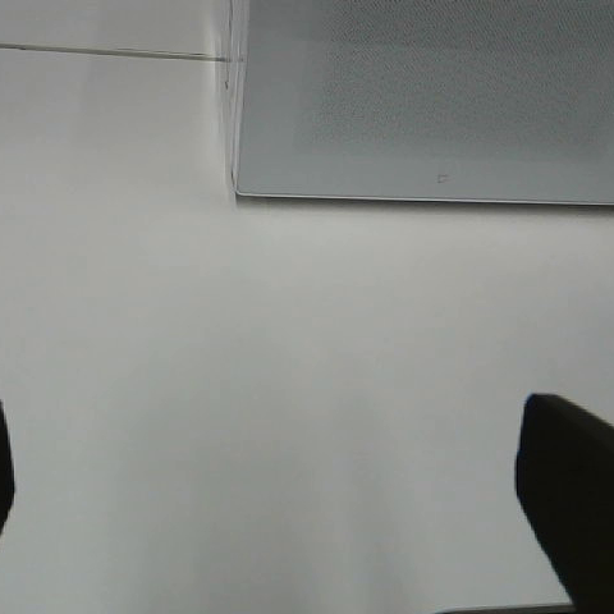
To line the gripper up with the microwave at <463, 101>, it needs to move 14.6 cm to the right.
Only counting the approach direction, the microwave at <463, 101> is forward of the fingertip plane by 37.0 cm.
